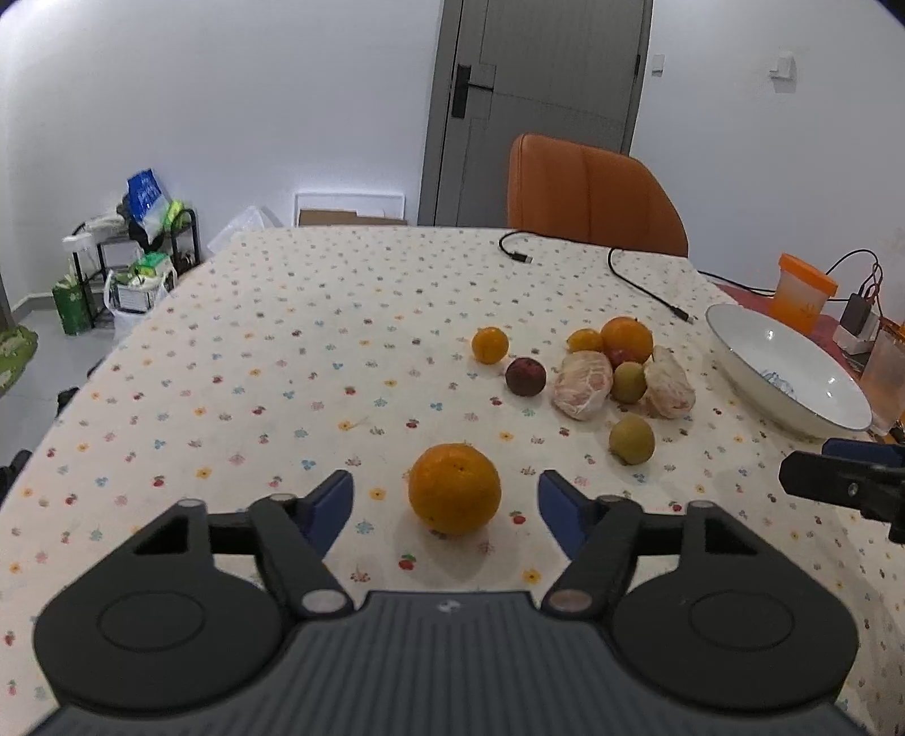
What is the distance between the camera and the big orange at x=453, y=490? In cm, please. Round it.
16 centimeters

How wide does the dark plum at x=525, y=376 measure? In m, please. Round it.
0.03 meters

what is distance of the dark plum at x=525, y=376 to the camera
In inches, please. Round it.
10 inches

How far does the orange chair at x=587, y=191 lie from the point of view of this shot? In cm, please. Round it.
73 centimeters

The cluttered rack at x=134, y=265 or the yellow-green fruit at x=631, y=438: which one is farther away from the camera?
the cluttered rack

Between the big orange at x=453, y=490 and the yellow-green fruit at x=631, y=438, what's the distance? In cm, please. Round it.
11 centimeters

